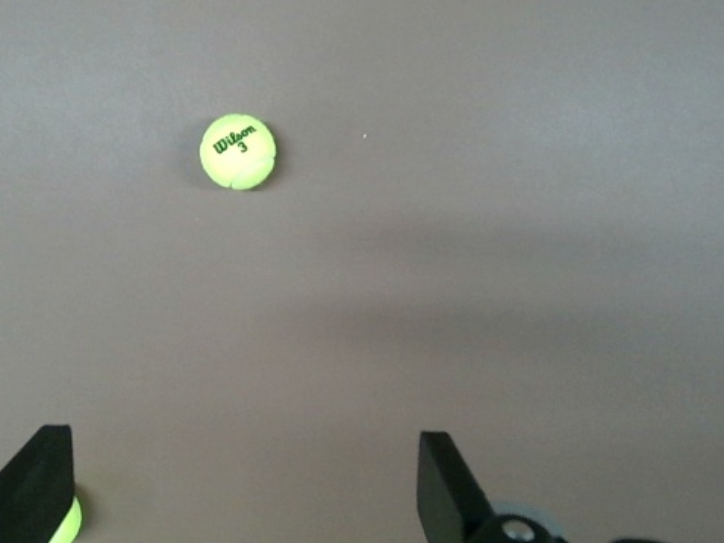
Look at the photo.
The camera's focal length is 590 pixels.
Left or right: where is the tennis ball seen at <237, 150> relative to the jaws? Left, no doubt.
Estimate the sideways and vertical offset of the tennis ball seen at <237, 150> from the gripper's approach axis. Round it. To line the gripper up with the tennis ball seen at <237, 150> in its own frame, it should move 3 centimeters left and 11 centimeters up.
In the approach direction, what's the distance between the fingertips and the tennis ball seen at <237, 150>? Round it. The tennis ball seen at <237, 150> is 36 centimeters ahead.
